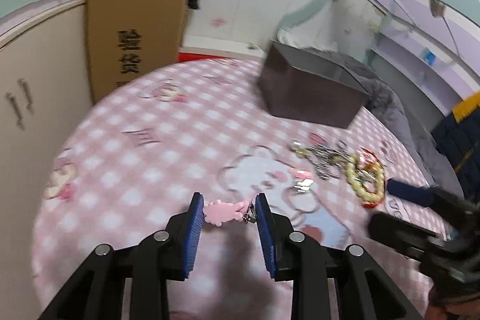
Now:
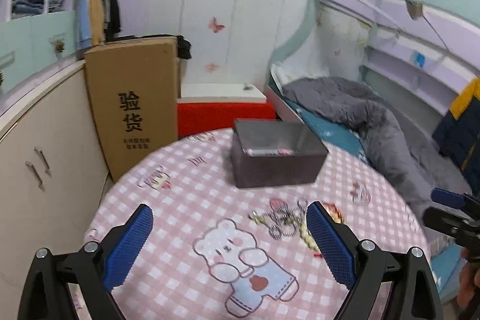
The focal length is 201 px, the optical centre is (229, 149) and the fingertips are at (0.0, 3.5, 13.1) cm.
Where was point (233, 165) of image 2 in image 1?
[262, 91]
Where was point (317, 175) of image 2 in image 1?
[350, 122]
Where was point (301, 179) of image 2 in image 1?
[336, 121]
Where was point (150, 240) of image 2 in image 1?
[153, 164]
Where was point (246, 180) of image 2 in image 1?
[280, 108]
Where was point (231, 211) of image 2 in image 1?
[266, 138]
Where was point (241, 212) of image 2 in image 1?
[278, 141]
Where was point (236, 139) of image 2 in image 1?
[271, 61]
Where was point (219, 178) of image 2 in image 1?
[247, 100]
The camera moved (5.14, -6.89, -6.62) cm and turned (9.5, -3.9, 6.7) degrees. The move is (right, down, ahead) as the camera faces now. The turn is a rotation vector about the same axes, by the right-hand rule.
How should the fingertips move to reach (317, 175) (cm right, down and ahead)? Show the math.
Match in image 1: (350, 122)
Lens distortion: too large to triangulate
Estimated depth ~ 31.9 cm
Right of the camera ~ 14.9 cm
Down from the camera ~ 4.5 cm
From the fingertips = (right, down, depth) - fingertips = (14.9, 4.5, 31.9) - (0.0, 3.5, 13.1) = (14.9, 1.0, 18.8) cm
Between the fingers? no
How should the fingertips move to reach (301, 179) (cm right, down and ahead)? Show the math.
Match in image 1: (336, 121)
Lens distortion: too large to triangulate
Estimated depth ~ 31.6 cm
Right of the camera ~ 11.9 cm
Down from the camera ~ 5.0 cm
From the fingertips = (right, down, depth) - fingertips = (11.9, 5.0, 31.6) - (0.0, 3.5, 13.1) = (11.9, 1.5, 18.5) cm
Between the fingers? no
